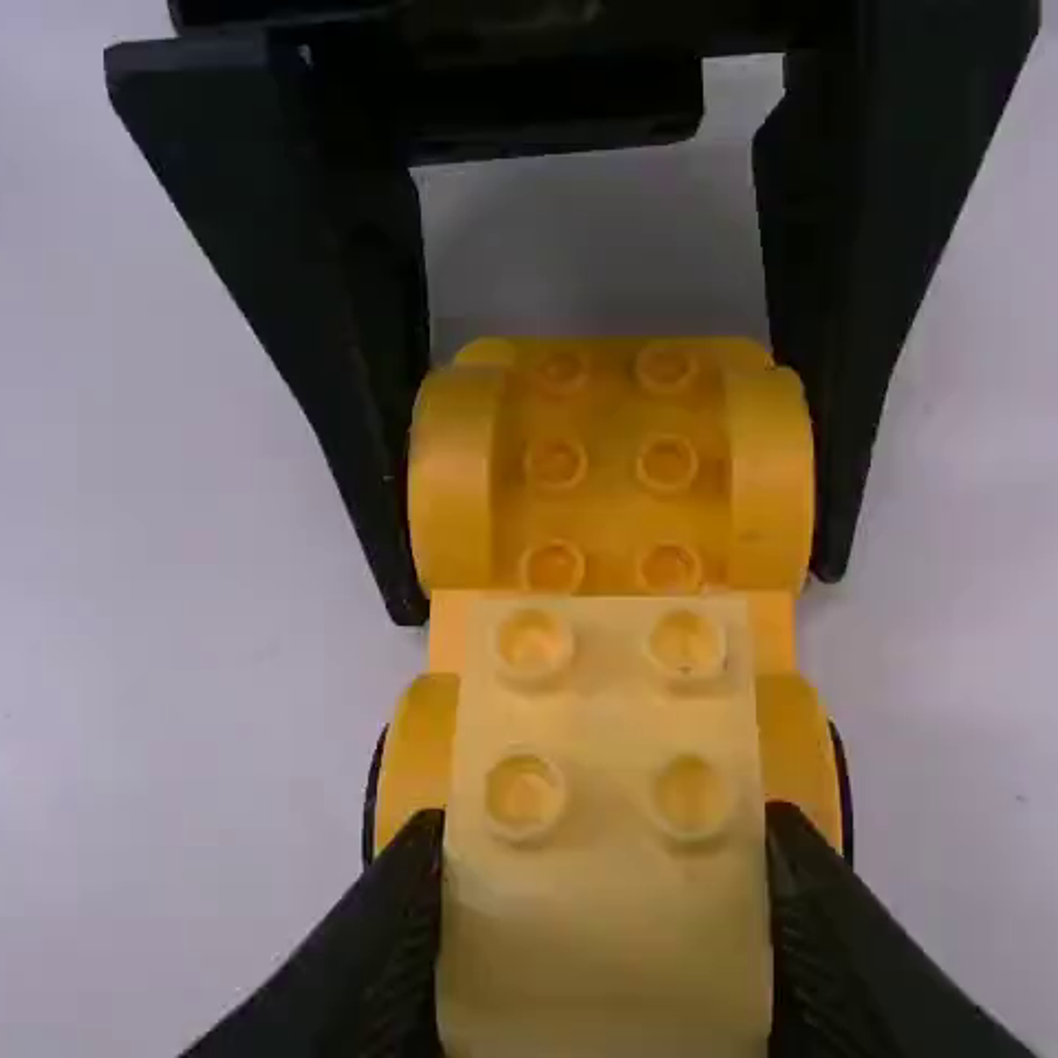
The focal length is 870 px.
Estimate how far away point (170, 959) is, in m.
0.126
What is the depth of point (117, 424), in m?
0.158
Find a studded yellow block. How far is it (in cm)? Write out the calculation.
Position in the image: (602, 935)
Edges: (448, 826), (761, 826)
Size in the image = 761 - 448 = 313 px
Actual size ≈ 3.1 cm
Depth = focal length × actual size / size in the image = 870 × 3.1 / 313 = 8.6 cm
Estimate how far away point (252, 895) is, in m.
0.129
